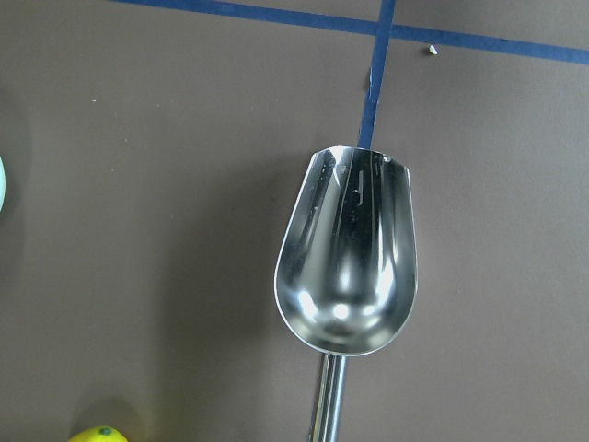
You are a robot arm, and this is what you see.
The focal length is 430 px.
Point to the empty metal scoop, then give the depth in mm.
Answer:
(x=348, y=267), 304 millimetres
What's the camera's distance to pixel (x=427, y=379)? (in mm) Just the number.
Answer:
331
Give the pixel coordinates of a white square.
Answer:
No white square in this image
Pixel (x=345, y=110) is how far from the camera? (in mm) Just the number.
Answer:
323
